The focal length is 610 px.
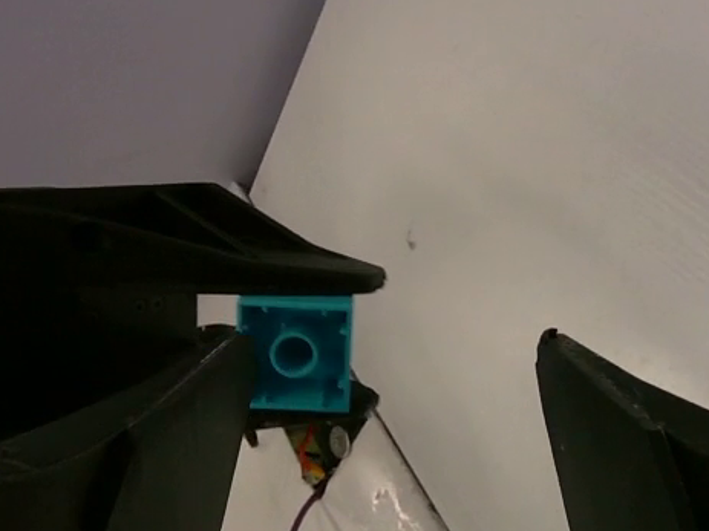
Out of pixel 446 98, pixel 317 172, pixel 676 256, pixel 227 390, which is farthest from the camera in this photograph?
pixel 317 172

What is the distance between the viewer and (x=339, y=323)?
0.570 feet

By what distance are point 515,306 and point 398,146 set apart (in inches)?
7.48

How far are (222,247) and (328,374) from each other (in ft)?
0.160

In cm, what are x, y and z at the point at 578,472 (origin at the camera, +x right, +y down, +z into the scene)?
(4.3, 3.9, 11.2)

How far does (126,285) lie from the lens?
16.5 cm

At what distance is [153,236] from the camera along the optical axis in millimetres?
165

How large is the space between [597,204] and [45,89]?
55.0cm

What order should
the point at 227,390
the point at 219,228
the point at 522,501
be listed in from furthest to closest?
the point at 522,501 → the point at 219,228 → the point at 227,390

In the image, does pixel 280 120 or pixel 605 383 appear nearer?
pixel 605 383

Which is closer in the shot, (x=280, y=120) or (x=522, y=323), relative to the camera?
(x=522, y=323)

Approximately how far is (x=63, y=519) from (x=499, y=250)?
390 mm

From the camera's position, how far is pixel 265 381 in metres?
0.176

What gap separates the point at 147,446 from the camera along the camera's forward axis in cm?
9.2

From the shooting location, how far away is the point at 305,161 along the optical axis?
656 mm

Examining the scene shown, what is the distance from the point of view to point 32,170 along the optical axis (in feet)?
2.206

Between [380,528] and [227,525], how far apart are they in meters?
0.310

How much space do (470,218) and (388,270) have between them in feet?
0.343

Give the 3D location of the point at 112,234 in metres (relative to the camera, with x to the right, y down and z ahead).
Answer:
(-0.063, -0.008, 0.161)

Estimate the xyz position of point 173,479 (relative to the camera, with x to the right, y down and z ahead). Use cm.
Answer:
(-3.0, 3.5, 10.1)

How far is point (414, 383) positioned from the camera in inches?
19.64

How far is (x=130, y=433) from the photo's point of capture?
0.285ft

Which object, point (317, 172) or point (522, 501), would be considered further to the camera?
point (317, 172)
